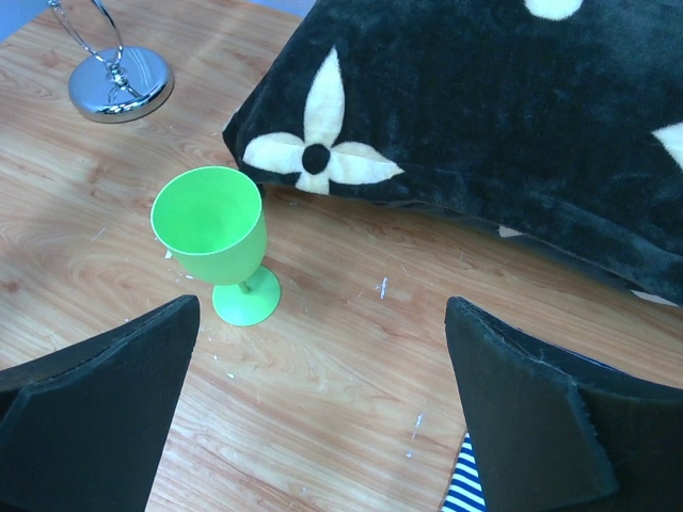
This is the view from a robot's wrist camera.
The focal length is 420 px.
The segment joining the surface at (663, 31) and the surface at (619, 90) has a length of 5cm.
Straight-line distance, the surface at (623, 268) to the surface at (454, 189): 15cm.
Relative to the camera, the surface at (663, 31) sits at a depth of 31cm.
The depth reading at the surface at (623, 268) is 34cm.
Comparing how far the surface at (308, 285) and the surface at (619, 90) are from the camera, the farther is the surface at (308, 285).
